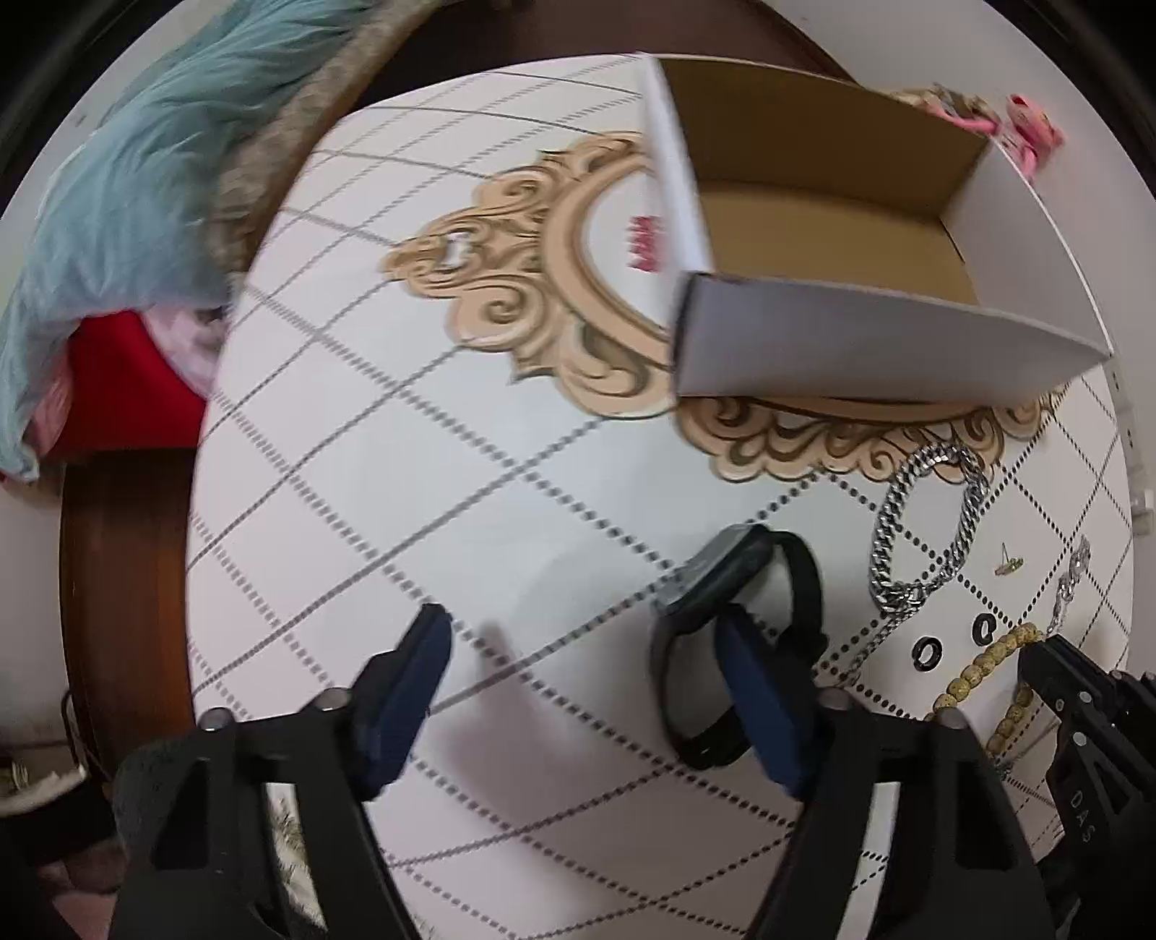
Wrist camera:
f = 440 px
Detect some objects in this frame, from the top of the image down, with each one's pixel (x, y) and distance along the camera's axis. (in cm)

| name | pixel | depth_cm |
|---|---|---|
| black smartwatch | [701, 589] | 10.7 |
| silver chain bracelet | [897, 601] | 12.5 |

